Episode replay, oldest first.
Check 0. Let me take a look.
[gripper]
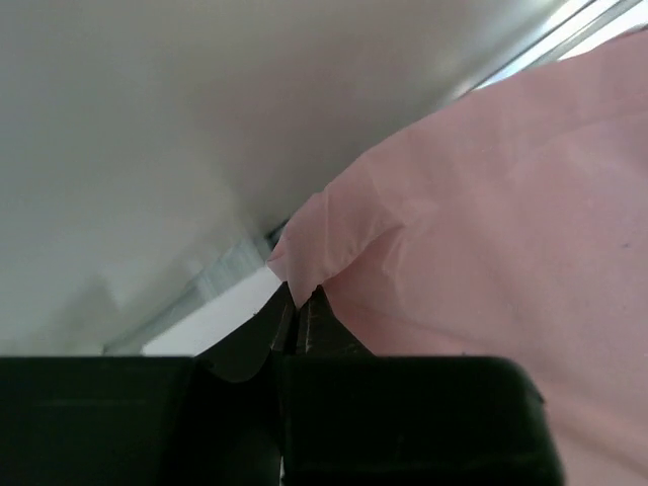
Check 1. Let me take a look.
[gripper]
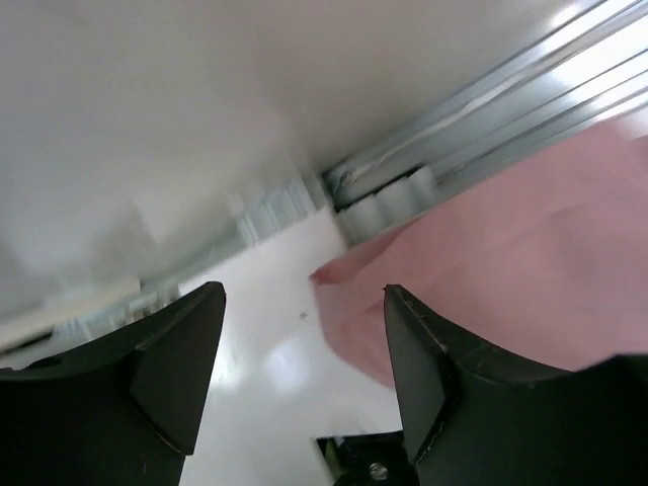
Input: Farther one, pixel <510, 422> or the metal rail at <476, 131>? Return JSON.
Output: {"result": "metal rail at <476, 131>"}
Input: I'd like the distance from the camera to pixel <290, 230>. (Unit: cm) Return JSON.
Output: {"result_cm": 33.2}
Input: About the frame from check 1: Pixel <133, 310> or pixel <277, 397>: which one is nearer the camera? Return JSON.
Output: {"result": "pixel <277, 397>"}
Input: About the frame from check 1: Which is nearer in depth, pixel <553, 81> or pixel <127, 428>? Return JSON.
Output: {"result": "pixel <127, 428>"}
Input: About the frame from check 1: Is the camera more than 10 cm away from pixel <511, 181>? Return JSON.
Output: {"result": true}
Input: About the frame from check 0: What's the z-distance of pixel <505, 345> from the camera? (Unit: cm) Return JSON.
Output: {"result_cm": 23.1}
